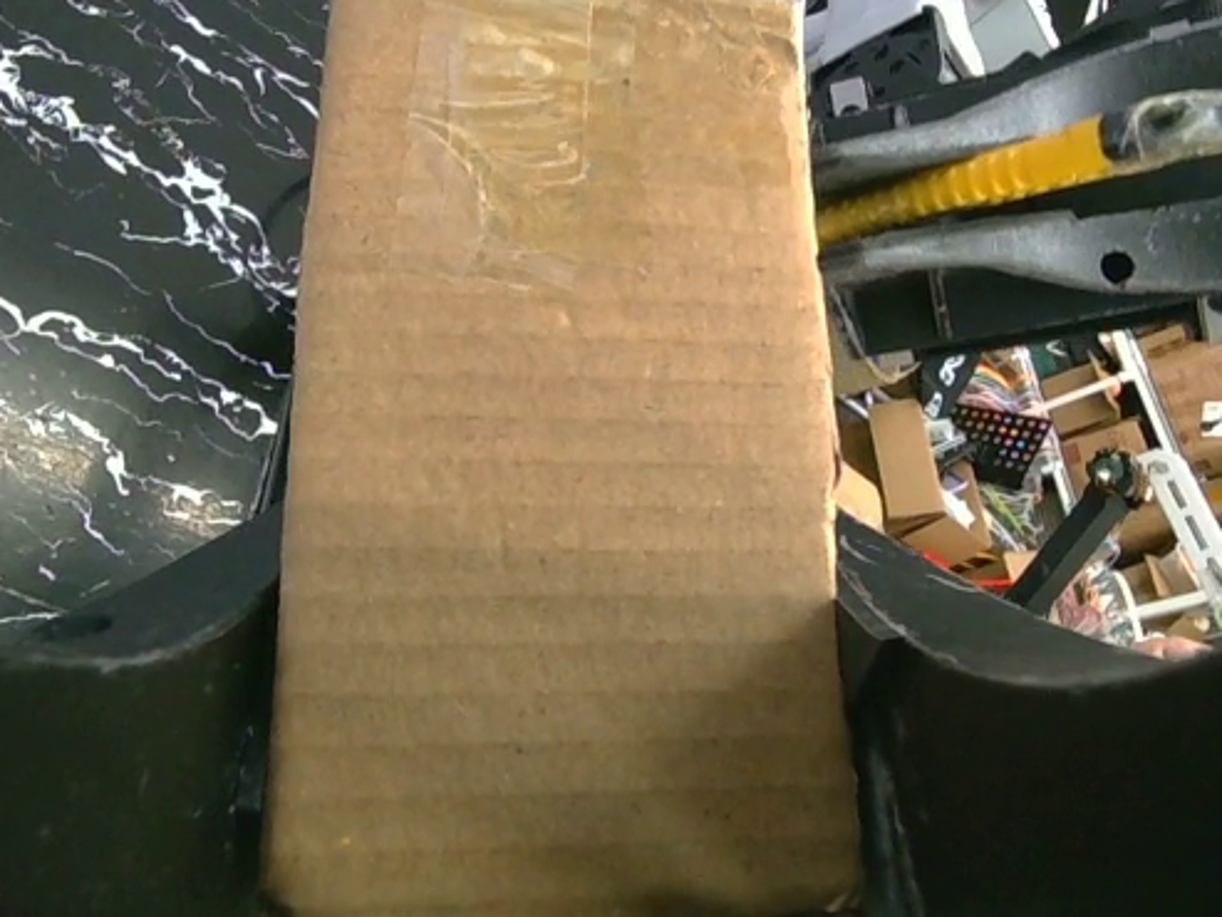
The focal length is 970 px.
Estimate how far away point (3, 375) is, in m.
0.454
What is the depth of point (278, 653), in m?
0.080
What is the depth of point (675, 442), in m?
0.088
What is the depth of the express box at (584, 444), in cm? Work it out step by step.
Physical size: about 4.9 cm
Edges: (291, 444), (834, 444)
Size in pixels = 834 - 291 = 543 px
Depth = focal length * physical size / size in pixels = 970 * 4.9 / 543 = 8.8 cm
